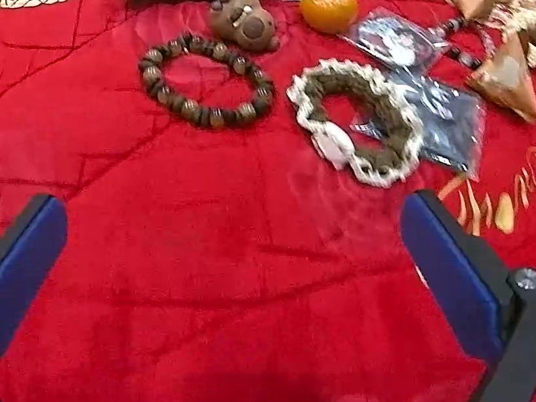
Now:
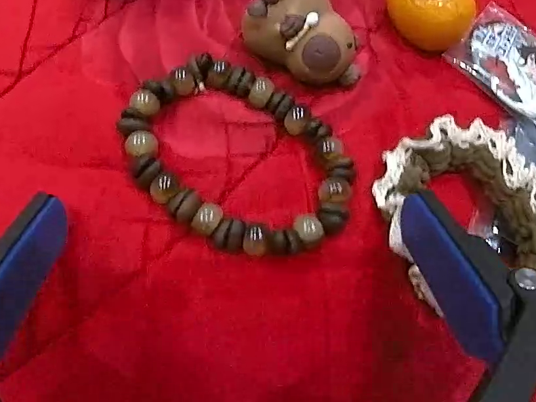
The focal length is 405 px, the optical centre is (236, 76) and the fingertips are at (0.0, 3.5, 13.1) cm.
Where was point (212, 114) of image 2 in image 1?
[192, 63]
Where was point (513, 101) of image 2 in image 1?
[385, 57]
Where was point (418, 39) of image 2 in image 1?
[319, 26]
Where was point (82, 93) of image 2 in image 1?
[115, 56]
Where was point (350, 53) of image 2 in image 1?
[270, 28]
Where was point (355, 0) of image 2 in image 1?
[281, 8]
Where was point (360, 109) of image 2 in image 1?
[280, 60]
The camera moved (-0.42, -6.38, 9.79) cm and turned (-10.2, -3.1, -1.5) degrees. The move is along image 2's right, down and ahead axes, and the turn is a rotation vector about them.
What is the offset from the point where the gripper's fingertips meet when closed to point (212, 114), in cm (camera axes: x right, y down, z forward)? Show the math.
In image 1: (192, 63)
Lens distortion: small
Without the rotation = (192, 63) rotated by (10.2, 3.1, 1.5) degrees = (215, -11)
Shift in y = -11 - 114 = -125 px
Pixels from centre = -11 - 76 = -87 px
Depth = (focal length * move down - pixels from centre * move ahead) / shift = (405 * (-6.38) - (-87) * 9.79) / (-125) = (-2583.9 - (-851.73)) / (-125) = -1732.17 / (-125) = 13.9 cm
Right of the camera = (x - centre x) * depth / focal length = (212 - 236) * 13.9 / 405 = -0.8 cm
Down from the camera = (y - centre y) * depth / focal length = (114 - 76) * 13.9 / 405 = 1.3 cm
From the fingertips = (right, down, depth) - fingertips = (-0.8, 1.3, 13.9) - (0.0, 3.5, 13.1) = (-0.8, -2.2, 0.8) cm
Between the fingers? no
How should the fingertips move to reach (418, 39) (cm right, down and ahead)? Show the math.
In image 1: (319, 26)
Lens distortion: significant, but it mostly cancels in the depth
Without the rotation = (319, 26) rotated by (10.2, 3.1, 1.5) degrees = (348, -48)
Shift in y = -48 - 39 = -87 px
Pixels from centre = -48 - 76 = -124 px
Depth = (focal length * move down - pixels from centre * move ahead) / shift = (405 * (-6.38) - (-124) * 9.79) / (-87) = (-2583.9 - (-1213.96)) / (-87) = -1369.94 / (-87) = 15.7 cm
Right of the camera ≈ 7.6 cm
Down from the camera ≈ -1.6 cm
From the fingertips = (right, down, depth) - fingertips = (7.6, -1.6, 15.7) - (0.0, 3.5, 13.1) = (7.6, -5.1, 2.6) cm
Between the fingers? no
